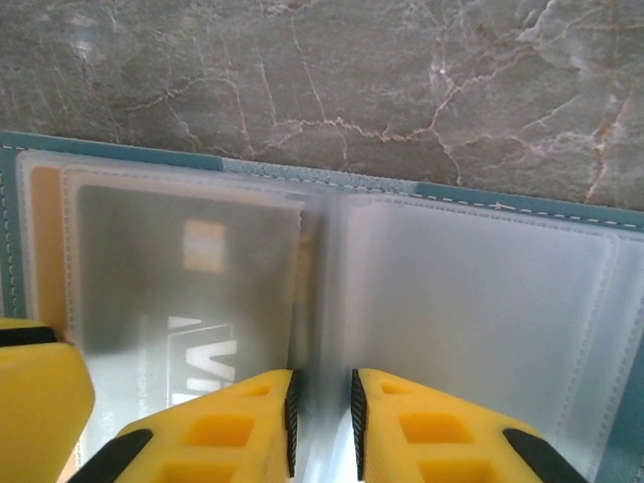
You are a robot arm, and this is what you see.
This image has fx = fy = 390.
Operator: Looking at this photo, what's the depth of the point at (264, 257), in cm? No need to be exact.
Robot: 8 cm
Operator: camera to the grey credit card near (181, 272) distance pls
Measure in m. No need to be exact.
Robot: 0.09 m
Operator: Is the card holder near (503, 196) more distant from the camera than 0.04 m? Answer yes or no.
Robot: Yes
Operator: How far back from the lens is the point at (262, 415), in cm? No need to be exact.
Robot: 7 cm
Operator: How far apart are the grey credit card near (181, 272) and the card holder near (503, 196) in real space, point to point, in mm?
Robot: 70 mm
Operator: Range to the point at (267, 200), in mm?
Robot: 81 mm
